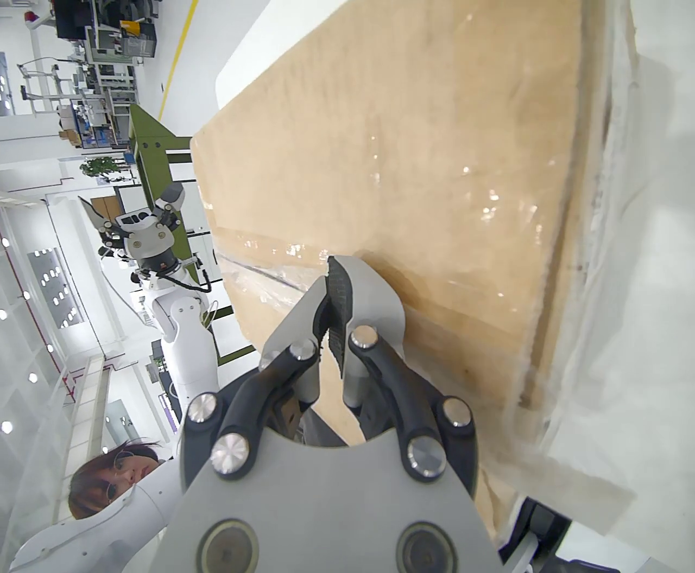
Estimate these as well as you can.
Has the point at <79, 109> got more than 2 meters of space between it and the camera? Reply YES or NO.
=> YES
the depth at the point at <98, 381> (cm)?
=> 508.3 centimeters
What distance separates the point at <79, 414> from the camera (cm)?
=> 460.0 centimeters
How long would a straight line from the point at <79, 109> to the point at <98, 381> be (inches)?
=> 203.9 inches
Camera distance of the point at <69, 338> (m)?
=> 5.178 meters
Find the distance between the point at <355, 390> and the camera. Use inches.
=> 3.5 inches
